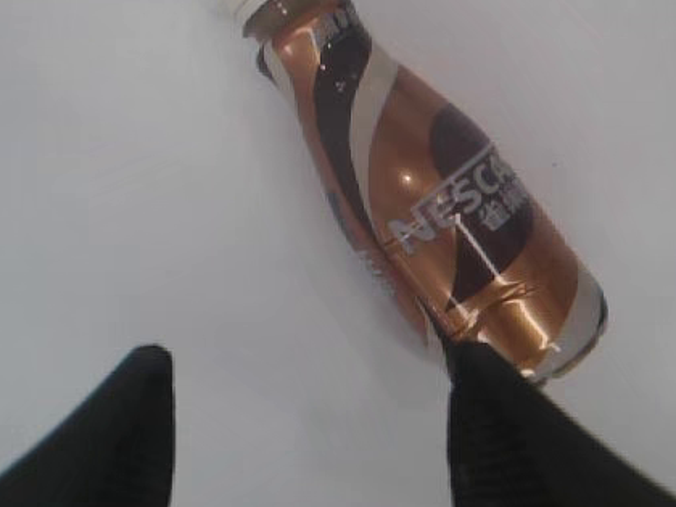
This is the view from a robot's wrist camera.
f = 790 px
Question: How much distance separates the camera from the point at (573, 47)?
A: 13.0 centimetres
B: 28.6 centimetres
Answer: B: 28.6 centimetres

Question: Does the camera see the point at (604, 502) from a shorter distance than the point at (572, 187)?
A: Yes
B: No
Answer: A: Yes

Question: Could you work out the distance between the point at (604, 502) and the point at (580, 387)?
A: 70.1 centimetres
B: 40.6 centimetres
C: 121.2 centimetres
D: 23.5 centimetres
Answer: D: 23.5 centimetres

Question: Estimate depth: the point at (369, 235).
A: 16.7 centimetres
B: 11.1 centimetres
C: 25.0 centimetres
D: 37.3 centimetres
Answer: C: 25.0 centimetres

Question: The point at (580, 387) is how far from the camera?
A: 145.1 centimetres
B: 51.3 centimetres
C: 30.5 centimetres
D: 86.3 centimetres
Answer: C: 30.5 centimetres

